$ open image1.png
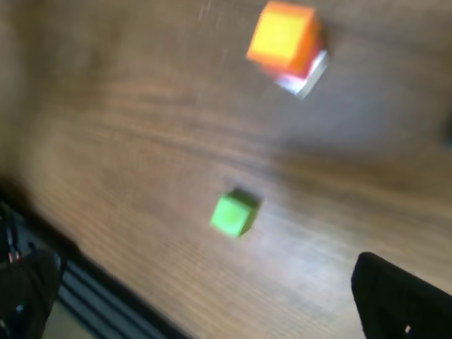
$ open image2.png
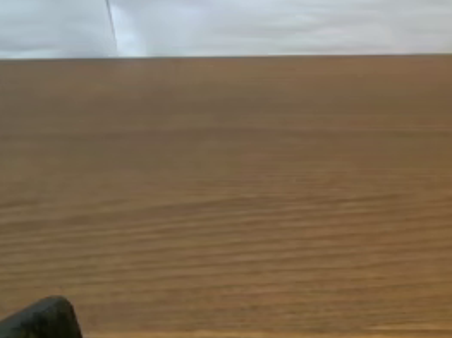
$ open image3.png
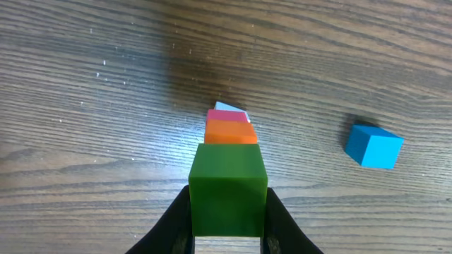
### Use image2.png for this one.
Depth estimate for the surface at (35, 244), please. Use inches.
16.1 in

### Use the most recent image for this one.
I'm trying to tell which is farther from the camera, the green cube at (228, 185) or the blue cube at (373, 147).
The blue cube

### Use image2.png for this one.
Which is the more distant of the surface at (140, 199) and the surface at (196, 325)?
The surface at (140, 199)

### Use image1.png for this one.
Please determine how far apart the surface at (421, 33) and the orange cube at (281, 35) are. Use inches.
4.1 in

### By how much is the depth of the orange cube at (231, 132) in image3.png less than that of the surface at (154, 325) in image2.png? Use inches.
8.6 in

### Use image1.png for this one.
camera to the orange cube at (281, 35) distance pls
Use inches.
7.0 in

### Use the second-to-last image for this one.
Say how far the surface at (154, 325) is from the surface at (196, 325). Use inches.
1.0 in

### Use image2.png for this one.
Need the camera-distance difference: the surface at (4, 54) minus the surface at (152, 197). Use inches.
10.1 in

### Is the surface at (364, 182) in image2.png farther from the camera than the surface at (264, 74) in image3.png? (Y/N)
Y

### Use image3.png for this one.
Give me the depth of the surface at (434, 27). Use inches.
6.8 in

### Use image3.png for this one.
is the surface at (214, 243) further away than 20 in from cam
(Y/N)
N

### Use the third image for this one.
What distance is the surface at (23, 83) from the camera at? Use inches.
7.0 in

